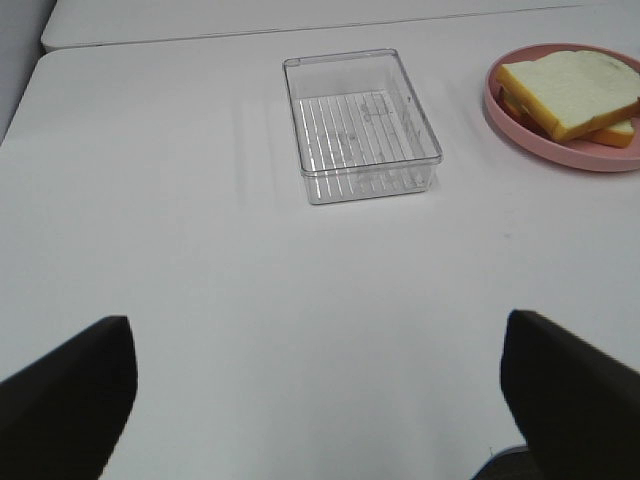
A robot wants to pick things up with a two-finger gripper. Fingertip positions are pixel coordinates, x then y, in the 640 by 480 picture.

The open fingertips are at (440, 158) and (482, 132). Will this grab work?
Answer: No

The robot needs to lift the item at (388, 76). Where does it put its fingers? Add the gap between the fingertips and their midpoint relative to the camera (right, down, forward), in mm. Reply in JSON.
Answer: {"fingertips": [[383, 116], [425, 94]], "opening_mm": 63, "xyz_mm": [95, -124, 544]}

